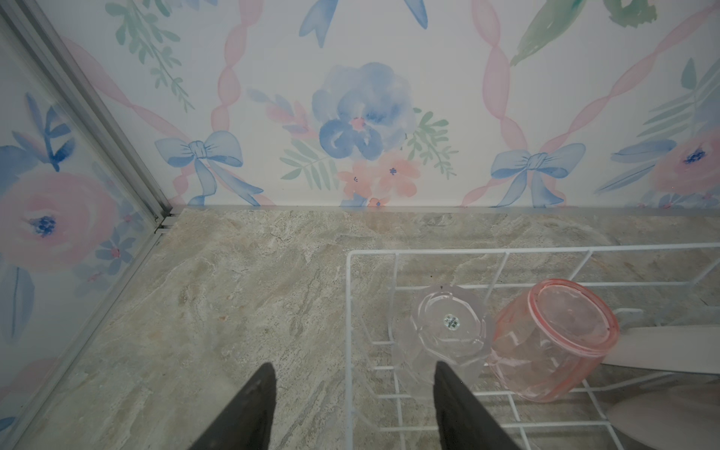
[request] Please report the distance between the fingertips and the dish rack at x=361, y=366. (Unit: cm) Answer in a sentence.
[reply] The separation between the fingertips and the dish rack at x=361, y=366 measures 21.7 centimetres.
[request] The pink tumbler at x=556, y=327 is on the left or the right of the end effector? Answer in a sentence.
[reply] For alignment with the pink tumbler at x=556, y=327, the direction of travel is right.
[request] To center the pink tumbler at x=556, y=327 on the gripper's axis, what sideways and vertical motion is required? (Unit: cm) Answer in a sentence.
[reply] It's 16.4 centimetres right and 6.7 centimetres down in the gripper's frame.
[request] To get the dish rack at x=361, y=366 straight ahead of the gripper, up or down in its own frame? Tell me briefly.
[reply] It's down.
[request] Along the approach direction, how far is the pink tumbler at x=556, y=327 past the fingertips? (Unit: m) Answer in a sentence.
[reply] The pink tumbler at x=556, y=327 lies ahead of the gripper tips, along the gripper axis, by 0.085 metres.
